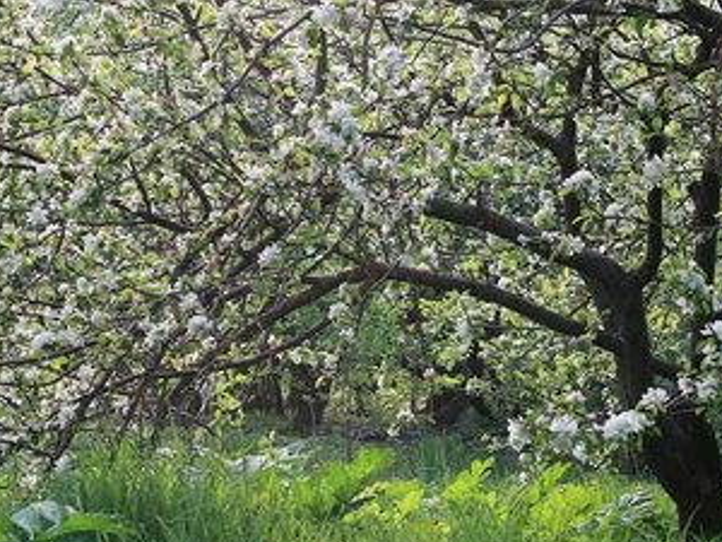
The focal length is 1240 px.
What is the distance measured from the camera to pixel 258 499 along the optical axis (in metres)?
3.57

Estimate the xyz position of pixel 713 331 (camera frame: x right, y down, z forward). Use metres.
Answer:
(0.89, 0.15, 3.19)

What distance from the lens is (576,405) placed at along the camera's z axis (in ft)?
11.1

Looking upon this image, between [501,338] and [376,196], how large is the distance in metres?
1.97

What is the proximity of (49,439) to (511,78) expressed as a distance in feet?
6.19

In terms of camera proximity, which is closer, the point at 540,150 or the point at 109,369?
the point at 109,369

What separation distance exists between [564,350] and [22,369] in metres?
2.16

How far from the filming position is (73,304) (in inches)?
158

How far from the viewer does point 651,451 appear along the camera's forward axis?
416cm

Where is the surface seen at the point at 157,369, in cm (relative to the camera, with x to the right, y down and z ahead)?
(-61, 29, 369)

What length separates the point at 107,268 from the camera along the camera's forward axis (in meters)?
4.27

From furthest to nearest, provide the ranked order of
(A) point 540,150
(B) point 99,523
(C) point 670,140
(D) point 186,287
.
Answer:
1. (A) point 540,150
2. (C) point 670,140
3. (D) point 186,287
4. (B) point 99,523

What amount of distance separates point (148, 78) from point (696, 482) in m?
2.24

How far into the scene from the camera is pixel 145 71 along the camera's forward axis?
4.06 metres

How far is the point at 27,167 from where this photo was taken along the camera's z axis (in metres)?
4.27

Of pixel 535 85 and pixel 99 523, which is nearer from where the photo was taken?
pixel 99 523

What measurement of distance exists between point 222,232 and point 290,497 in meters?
0.84

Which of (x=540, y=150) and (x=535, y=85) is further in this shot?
(x=540, y=150)

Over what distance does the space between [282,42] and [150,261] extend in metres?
0.87

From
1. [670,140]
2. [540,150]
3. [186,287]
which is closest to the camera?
[186,287]

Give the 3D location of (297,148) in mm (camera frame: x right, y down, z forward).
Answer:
(-168, -323, 3256)

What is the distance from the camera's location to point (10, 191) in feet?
14.0

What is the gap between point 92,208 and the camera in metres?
3.61
